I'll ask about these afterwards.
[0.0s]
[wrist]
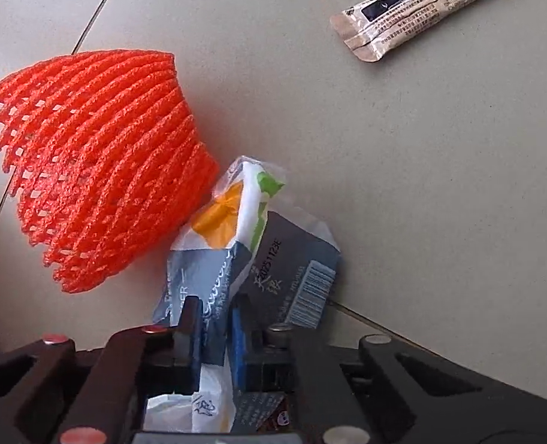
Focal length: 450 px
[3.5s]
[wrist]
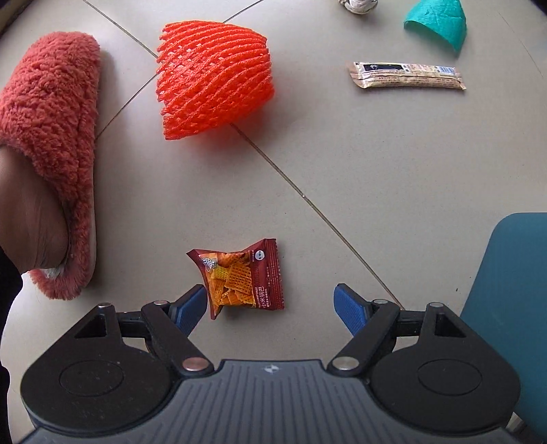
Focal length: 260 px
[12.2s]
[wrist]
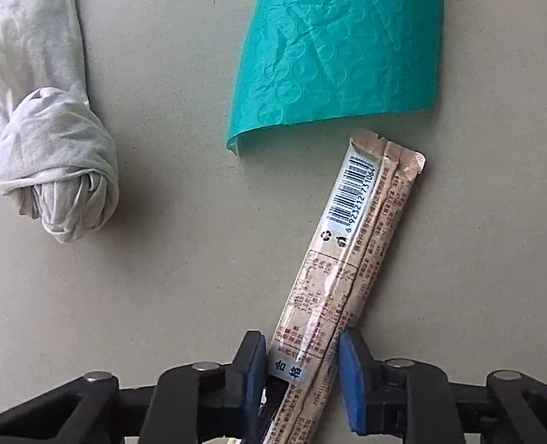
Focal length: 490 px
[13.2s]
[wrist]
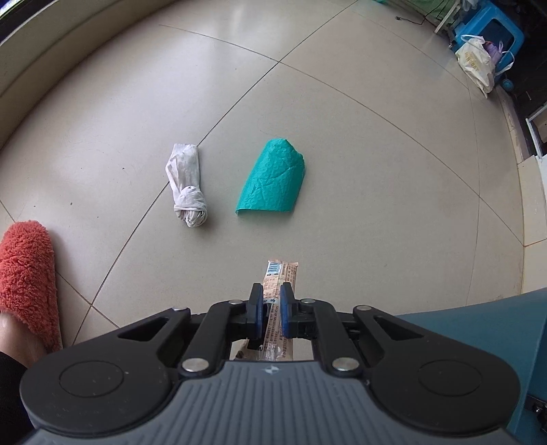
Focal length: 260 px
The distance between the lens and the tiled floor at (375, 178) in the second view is 21.8 centimetres.
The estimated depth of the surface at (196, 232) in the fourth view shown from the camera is 36.6 centimetres.
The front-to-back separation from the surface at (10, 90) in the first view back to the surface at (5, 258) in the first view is 5.7 centimetres.
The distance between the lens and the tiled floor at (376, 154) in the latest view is 47.7 centimetres.
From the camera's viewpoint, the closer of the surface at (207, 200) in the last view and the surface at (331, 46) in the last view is the surface at (207, 200) in the last view.
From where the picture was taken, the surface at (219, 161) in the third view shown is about 19.4 centimetres away.
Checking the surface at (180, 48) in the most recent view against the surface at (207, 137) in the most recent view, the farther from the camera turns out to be the surface at (180, 48) in the most recent view.
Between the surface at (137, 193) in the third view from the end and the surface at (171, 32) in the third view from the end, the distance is 14.2 centimetres.
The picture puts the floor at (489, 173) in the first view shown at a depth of 21.2 centimetres.
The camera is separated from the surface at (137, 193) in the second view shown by 20.7 centimetres.
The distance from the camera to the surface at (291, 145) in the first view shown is 21.6 centimetres.
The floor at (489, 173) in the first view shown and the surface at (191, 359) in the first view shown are 18.0 centimetres apart.
